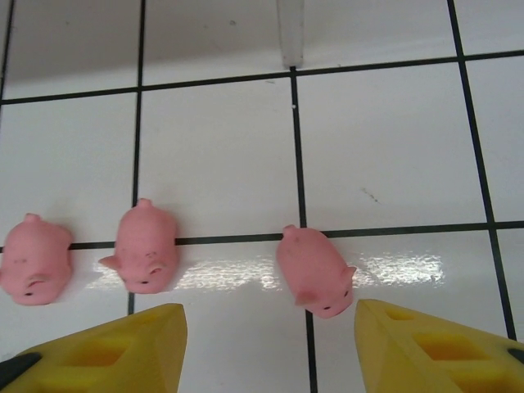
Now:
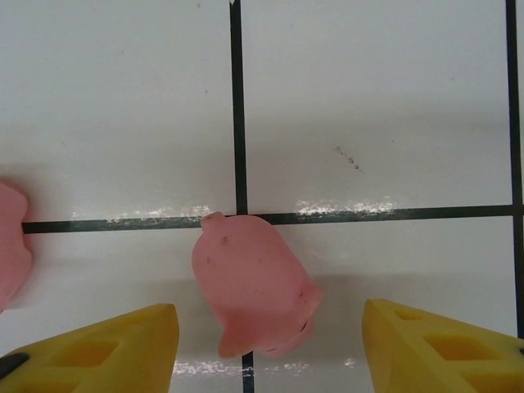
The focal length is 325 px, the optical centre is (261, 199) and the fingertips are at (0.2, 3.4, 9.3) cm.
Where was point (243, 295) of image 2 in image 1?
[308, 270]
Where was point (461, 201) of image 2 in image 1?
[450, 220]
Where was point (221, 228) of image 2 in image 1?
[294, 233]
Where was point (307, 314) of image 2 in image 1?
[347, 283]
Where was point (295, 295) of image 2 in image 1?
[339, 273]
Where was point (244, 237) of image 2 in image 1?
[308, 238]
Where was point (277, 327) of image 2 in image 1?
[329, 290]
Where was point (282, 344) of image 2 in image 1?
[332, 302]
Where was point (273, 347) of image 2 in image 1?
[328, 305]
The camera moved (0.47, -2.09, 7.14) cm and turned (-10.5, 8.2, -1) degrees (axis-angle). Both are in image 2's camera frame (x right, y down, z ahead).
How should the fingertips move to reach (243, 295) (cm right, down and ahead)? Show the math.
In image 1: (308, 270)
Lens distortion: small
Without the rotation = (308, 270) rotated by (10.5, -8.2, 1) degrees = (260, 209)
Shift in y = 209 - 295 = -86 px
Pixels from centre = 209 - 199 = 10 px
Depth = (focal length * move down - pixels from centre * move ahead) / shift = (325 * (-2.09) - 10 * 7.14) / (-86) = (-679.25 - 71.4) / (-86) = -750.65 / (-86) = 8.7 cm
Right of the camera = (x - centre x) * depth / focal length = (243 - 261) * 8.7 / 325 = -0.5 cm
Down from the camera = (y - centre y) * depth / focal length = (295 - 199) * 8.7 / 325 = 2.6 cm
Offset = (right, down, depth) - fingertips = (-0.5, 2.6, 8.7) - (0.2, 3.4, 9.3) = (-0.7, -0.8, -0.6) cm
Between the fingers? maybe
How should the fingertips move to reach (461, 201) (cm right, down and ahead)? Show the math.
In image 1: (450, 220)
Lens distortion: small
Without the rotation = (450, 220) rotated by (10.5, -8.2, 1) degrees = (393, 163)
Shift in x = 393 - 461 = -68 px
Pixels from centre = 393 - 261 = 132 px
Depth = (focal length * move right - pixels from centre * move ahead) / shift = (325 * 0.47 - 132 * 7.14) / (-68) = (152.75 - 942.48) / (-68) = -789.73 / (-68) = 11.6 cm
Right of the camera = (x - centre x) * depth / focal length = (461 - 261) * 11.6 / 325 = 7.1 cm
Down from the camera = (y - centre y) * depth / focal length = (201 - 199) * 11.6 / 325 = 0.1 cm
Offset = (right, down, depth) - fingertips = (7.1, 0.1, 11.6) - (0.2, 3.4, 9.3) = (6.9, -3.3, 2.3) cm
Between the fingers? no
